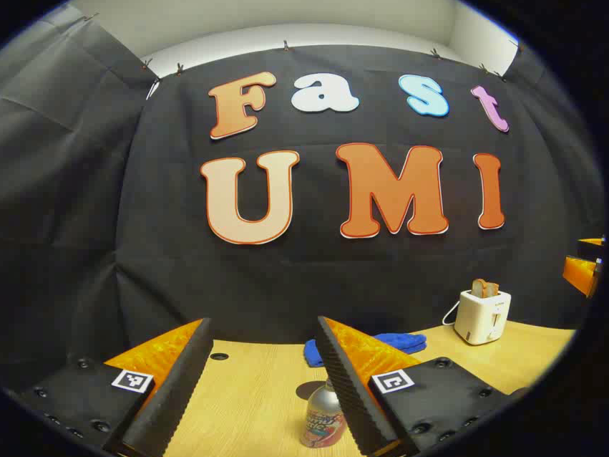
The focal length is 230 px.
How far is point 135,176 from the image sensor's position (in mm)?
614

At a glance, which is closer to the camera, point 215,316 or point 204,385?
point 204,385

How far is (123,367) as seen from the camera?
59mm

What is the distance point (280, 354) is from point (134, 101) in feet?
4.04

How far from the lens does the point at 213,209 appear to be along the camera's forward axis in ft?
2.04

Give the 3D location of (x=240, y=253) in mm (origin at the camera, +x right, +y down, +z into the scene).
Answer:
(-178, 80, 623)

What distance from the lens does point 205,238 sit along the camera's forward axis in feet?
2.03

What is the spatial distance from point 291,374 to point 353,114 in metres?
0.87

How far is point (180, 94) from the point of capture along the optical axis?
2.231ft

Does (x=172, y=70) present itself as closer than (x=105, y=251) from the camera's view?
No

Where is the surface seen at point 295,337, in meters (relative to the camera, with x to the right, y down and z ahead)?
(-0.014, 0.384, 0.639)

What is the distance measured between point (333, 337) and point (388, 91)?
898mm

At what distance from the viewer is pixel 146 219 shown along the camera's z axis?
1.971ft

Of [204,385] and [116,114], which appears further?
[116,114]

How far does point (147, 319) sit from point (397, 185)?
36.19 inches

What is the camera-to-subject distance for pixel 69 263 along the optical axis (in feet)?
1.24

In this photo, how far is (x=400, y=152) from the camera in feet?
2.09

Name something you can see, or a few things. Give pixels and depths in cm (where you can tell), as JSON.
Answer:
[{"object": "crumpled blue cloth", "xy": [405, 343], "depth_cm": 55.3}, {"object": "water bottle", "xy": [323, 418]}, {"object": "pale wooden table", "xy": [247, 407]}]
